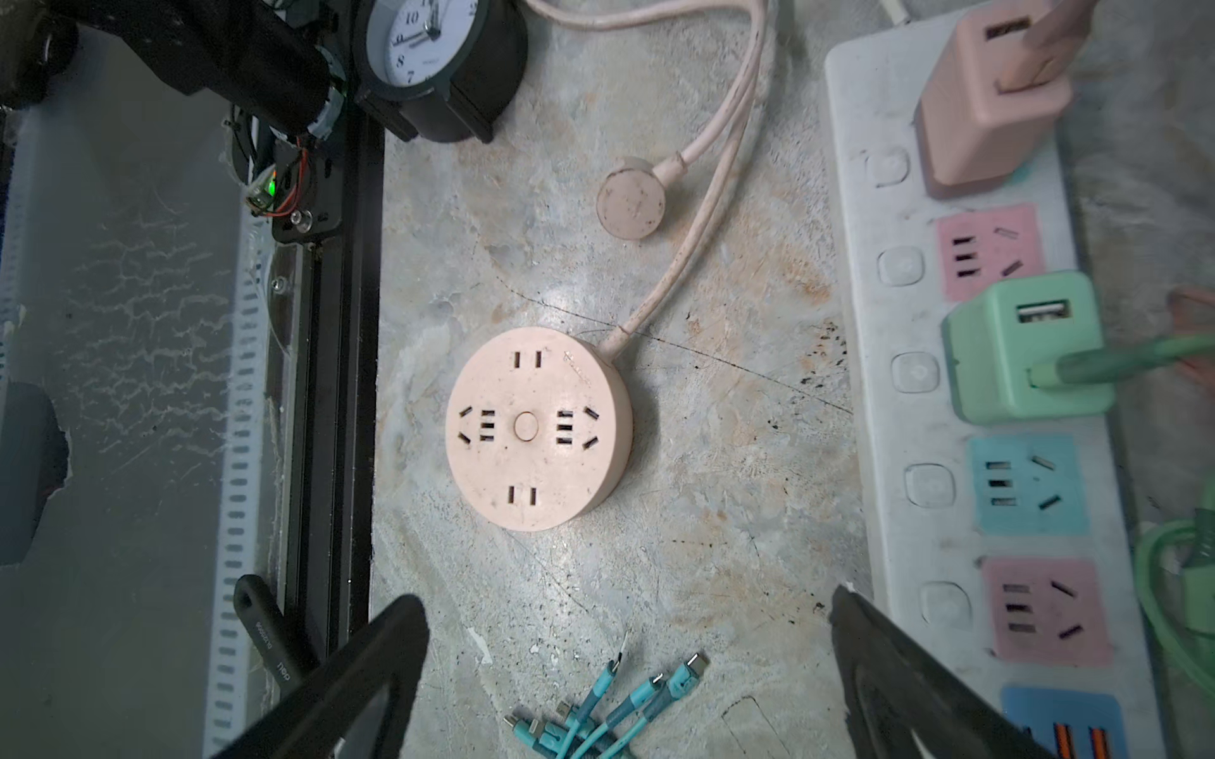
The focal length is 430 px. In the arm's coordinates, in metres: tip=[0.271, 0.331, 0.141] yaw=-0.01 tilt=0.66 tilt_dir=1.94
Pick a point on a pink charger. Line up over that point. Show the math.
Pink charger: at (986, 105)
Where the gripper would land: (691, 513)
Error right in the image ≈ 0.104 m
Error up in the image ≈ 0.132 m
Image right, in the arm's axes = (cos(yaw), sin(yaw)) = (cos(-0.01), sin(-0.01)) = (1.000, -0.010)
Image up, in the arm's axes = (-sin(yaw), cos(yaw)) = (0.010, 1.000)
Move = error right × image right + error up × image up = 0.104 × (1.000, -0.010) + 0.132 × (0.010, 1.000) = (0.105, 0.131) m
Goal = tip + move = (0.271, 0.331) + (0.105, 0.131) = (0.376, 0.462) m
Length of the move = √(0.105² + 0.131²) = 0.168 m
Lined up before moving (within 0.02 m)? 0.168 ≥ 0.02, so no
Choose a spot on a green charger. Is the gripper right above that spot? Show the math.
Green charger: at (1019, 348)
Where the gripper would land: (691, 513)
Error right in the image ≈ 0.107 m
Error up in the image ≈ 0.061 m
Image right, in the arm's axes = (cos(yaw), sin(yaw)) = (cos(-0.01), sin(-0.01)) = (1.000, -0.010)
Image up, in the arm's axes = (-sin(yaw), cos(yaw)) = (0.010, 1.000)
Move = error right × image right + error up × image up = 0.107 × (1.000, -0.010) + 0.061 × (0.010, 1.000) = (0.108, 0.060) m
Goal = tip + move = (0.271, 0.331) + (0.108, 0.060) = (0.379, 0.391) m
Length of the move = √(0.108² + 0.060²) = 0.124 m
Lined up (within 0.02 m)? 0.124 ≥ 0.02, so no
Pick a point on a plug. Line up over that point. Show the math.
Plug: at (630, 204)
Where the gripper would land: (691, 513)
Error right in the image ≈ -0.024 m
Error up in the image ≈ 0.148 m
Image right, in the arm's axes = (cos(yaw), sin(yaw)) = (cos(-0.01), sin(-0.01)) = (1.000, -0.010)
Image up, in the arm's axes = (-sin(yaw), cos(yaw)) = (0.010, 1.000)
Move = error right × image right + error up × image up = -0.024 × (1.000, -0.010) + 0.148 × (0.010, 1.000) = (-0.023, 0.148) m
Goal = tip + move = (0.271, 0.331) + (-0.023, 0.148) = (0.248, 0.479) m
Length of the move = √((-0.023)² + 0.148²) = 0.150 m
Lined up before moving (within 0.02 m)? 0.150 ≥ 0.02, so no
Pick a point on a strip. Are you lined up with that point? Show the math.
Strip: at (874, 329)
Where the gripper would land: (691, 513)
Error right in the image ≈ 0.081 m
Error up in the image ≈ 0.078 m
Image right, in the arm's axes = (cos(yaw), sin(yaw)) = (cos(-0.01), sin(-0.01)) = (1.000, -0.010)
Image up, in the arm's axes = (-sin(yaw), cos(yaw)) = (0.010, 1.000)
Move = error right × image right + error up × image up = 0.081 × (1.000, -0.010) + 0.078 × (0.010, 1.000) = (0.082, 0.077) m
Goal = tip + move = (0.271, 0.331) + (0.082, 0.077) = (0.353, 0.408) m
Length of the move = √(0.082² + 0.077²) = 0.112 m
Lined up (within 0.02 m)? 0.112 ≥ 0.02, so no
